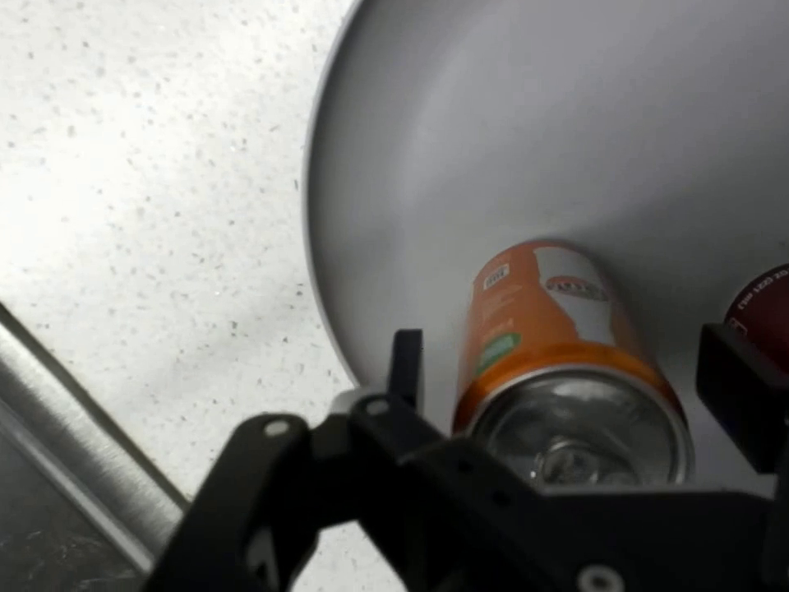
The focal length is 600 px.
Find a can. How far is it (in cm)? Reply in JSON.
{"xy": [567, 405], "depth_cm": 13.8}
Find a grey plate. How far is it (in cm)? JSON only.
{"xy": [721, 138], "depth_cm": 21.3}
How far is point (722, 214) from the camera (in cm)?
22.1
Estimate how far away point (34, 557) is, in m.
0.449
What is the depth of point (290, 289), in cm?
24.0
